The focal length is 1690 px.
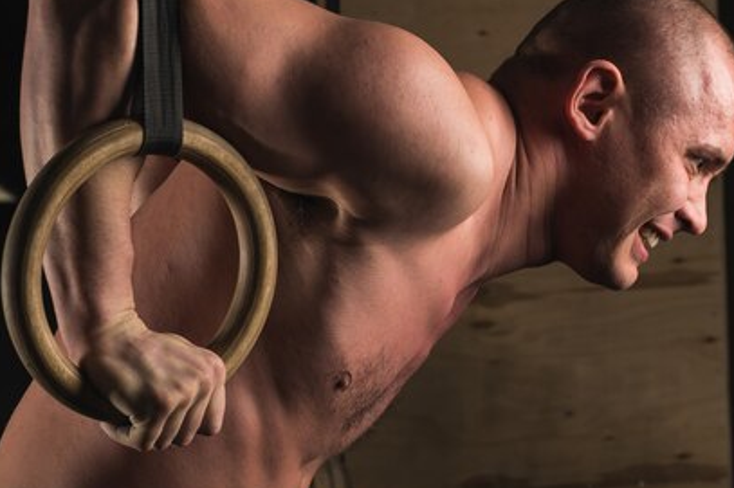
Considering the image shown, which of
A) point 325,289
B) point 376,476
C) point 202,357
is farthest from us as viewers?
point 376,476

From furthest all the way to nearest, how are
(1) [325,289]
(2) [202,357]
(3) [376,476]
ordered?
(3) [376,476], (1) [325,289], (2) [202,357]

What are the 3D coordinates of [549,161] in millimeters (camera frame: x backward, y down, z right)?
(-1480, -73, 159)

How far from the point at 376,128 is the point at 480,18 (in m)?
1.89

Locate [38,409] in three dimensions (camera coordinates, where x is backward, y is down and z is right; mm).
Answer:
(-1373, 134, -266)

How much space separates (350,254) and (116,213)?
0.26 m

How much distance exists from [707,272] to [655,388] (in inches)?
9.0

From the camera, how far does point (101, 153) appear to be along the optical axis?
1043 mm

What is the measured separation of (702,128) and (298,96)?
0.44m

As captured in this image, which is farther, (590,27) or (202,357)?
(590,27)

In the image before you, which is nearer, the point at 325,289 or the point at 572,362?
the point at 325,289

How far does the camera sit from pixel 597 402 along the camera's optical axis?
300cm

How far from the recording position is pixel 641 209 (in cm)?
148

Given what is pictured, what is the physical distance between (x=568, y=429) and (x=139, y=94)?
201cm

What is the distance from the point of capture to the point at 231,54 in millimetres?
1163

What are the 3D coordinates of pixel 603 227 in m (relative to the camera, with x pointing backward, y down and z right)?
(-1.49, -0.01, 0.21)

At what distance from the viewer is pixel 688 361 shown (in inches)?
118

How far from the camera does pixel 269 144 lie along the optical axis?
3.95ft

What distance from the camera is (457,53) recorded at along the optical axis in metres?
3.04

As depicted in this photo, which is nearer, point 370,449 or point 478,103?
point 478,103

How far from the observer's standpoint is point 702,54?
1.47m

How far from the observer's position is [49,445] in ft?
4.42

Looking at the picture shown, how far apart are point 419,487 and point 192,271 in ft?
5.67
